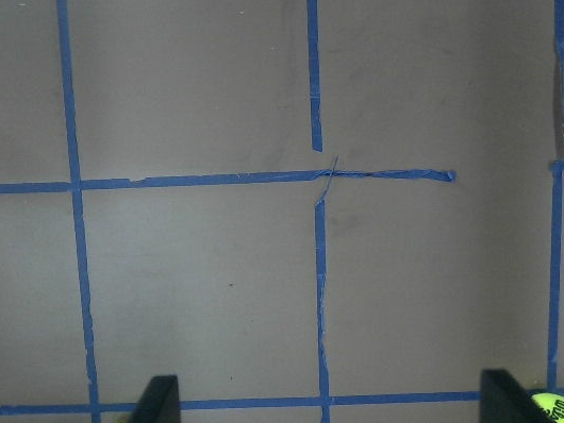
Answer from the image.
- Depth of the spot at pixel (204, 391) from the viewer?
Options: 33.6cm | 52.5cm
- 52.5cm
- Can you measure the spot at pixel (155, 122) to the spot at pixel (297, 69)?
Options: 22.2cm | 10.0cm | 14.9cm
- 14.9cm
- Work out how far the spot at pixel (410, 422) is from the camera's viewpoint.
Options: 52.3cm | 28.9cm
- 52.3cm
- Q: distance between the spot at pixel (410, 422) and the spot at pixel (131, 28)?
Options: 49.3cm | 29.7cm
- 49.3cm
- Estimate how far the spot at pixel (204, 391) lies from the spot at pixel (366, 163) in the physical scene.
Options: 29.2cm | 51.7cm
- 29.2cm
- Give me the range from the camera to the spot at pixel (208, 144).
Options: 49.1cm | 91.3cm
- 49.1cm
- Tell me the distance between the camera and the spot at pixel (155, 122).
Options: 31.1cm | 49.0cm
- 49.0cm
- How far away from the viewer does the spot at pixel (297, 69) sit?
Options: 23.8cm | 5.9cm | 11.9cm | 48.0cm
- 48.0cm
